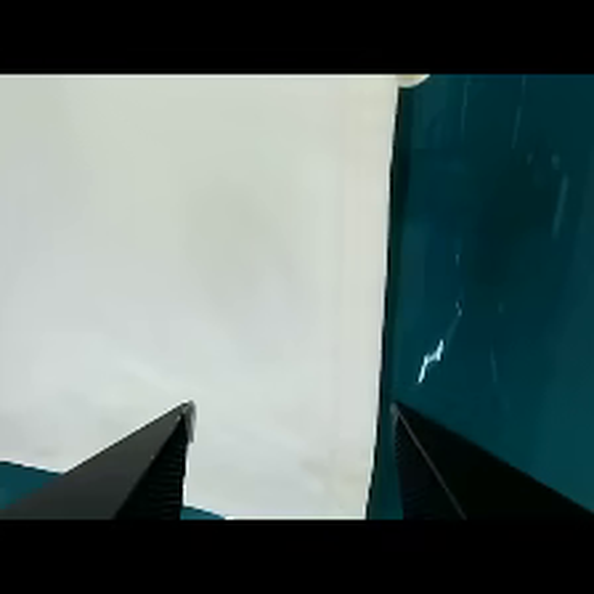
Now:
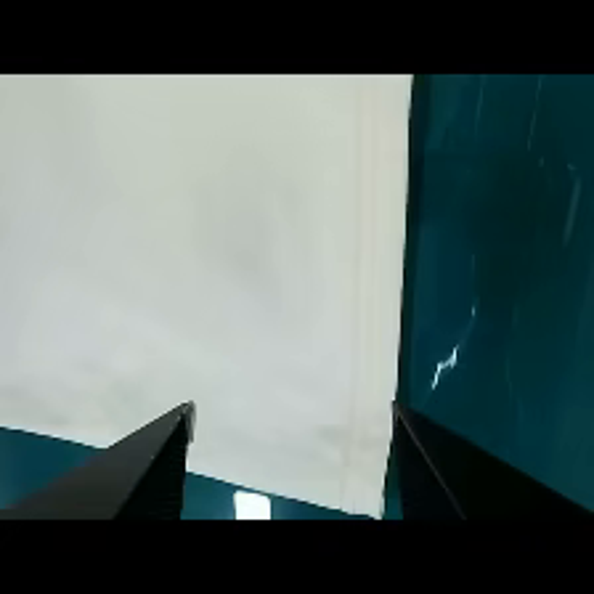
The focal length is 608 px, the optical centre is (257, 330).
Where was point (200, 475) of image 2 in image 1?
[189, 507]
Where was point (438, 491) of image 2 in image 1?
on the gripper
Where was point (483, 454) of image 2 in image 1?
on the gripper
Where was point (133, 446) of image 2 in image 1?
on the gripper
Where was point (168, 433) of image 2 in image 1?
on the gripper
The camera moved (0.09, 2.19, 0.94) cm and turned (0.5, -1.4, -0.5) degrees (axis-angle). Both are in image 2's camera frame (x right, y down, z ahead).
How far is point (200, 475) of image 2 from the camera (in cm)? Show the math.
Match in image 1: (189, 507)
Lens distortion: small
Corrected for the turn = (189, 507) rotated by (-0.5, 1.4, 0.5) degrees = (202, 512)
Disparity in y = 512 - 475 = 37 px
Pixels from centre = 512 - 330 = 182 px
Depth = (focal length × move down - pixels from centre × move ahead) / disparity = (608 × 2.19 - 182 × 0.94) / 37 = (1331.52 - 171.08) / 37 = 1160.44 / 37 = 31.4 cm
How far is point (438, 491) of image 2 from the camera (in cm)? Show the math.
Match in image 1: it moves with the camera, so can't triangulate
Depth ≈ 13.1 cm
